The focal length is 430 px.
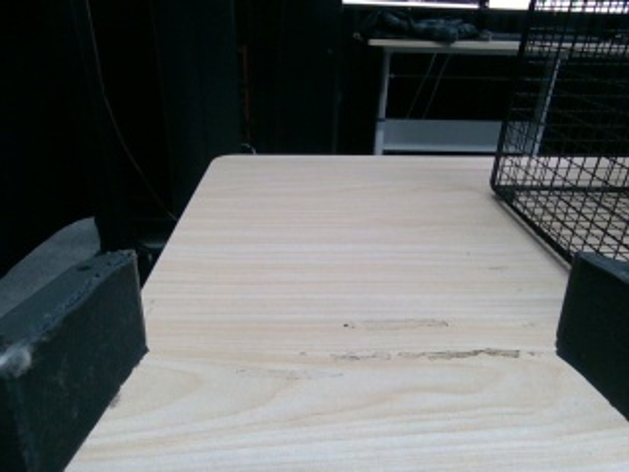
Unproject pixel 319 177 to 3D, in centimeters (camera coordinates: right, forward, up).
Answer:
(0.5, 43.4, 5.9)

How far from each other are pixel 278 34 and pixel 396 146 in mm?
735

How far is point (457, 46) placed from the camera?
144.5 cm

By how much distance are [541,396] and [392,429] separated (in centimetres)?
7.2

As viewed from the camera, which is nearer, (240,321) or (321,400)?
(321,400)

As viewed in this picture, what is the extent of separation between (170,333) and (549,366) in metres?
0.19

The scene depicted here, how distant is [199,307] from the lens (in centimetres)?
24.2

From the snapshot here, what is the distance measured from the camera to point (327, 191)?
1.321ft

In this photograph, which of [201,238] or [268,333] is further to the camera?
[201,238]

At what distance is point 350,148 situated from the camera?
2075 mm

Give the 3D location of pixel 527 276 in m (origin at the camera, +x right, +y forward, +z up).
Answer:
(0.140, 0.279, -0.026)

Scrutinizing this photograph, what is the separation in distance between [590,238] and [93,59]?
1.31 metres

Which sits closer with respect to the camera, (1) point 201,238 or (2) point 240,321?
(2) point 240,321

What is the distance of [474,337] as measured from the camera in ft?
0.74

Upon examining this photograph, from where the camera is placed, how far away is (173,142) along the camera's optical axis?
148.2 centimetres

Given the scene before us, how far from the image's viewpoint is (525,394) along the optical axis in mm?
190

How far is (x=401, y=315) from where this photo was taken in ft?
0.78
